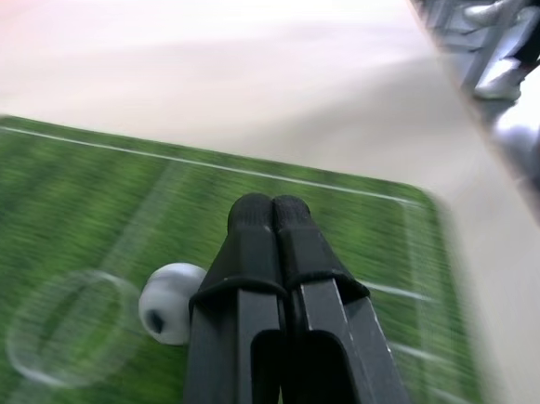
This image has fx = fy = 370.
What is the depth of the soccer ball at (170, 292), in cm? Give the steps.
Actual span ≈ 2.3 cm
Opposite edges: (158, 340), (178, 263)
Span in the image = √((178 - 158)² + (340 - 263)²) = 80 px
Distance from the camera = focal length × actual span / span in the image = 370 × 2.3 / 80 = 10.6 cm
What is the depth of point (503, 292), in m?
0.126
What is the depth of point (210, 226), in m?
0.154
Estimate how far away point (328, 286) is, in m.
0.065
